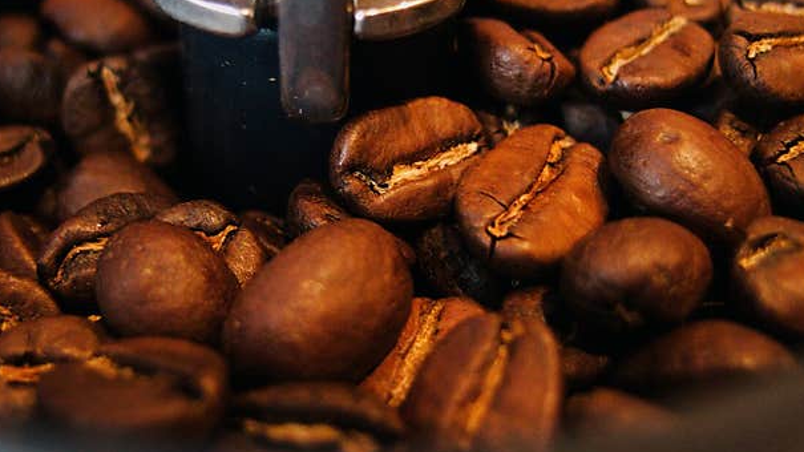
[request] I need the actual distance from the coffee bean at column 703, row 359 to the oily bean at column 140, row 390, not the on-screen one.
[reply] 3.4 cm
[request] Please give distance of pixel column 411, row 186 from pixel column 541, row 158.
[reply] 1.0 cm
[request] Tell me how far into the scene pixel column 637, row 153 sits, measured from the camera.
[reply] 11.8 cm
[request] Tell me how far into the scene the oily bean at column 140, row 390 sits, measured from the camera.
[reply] 9.9 cm
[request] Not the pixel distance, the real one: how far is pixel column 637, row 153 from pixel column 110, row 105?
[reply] 4.5 cm
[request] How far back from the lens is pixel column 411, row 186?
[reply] 12.2 cm
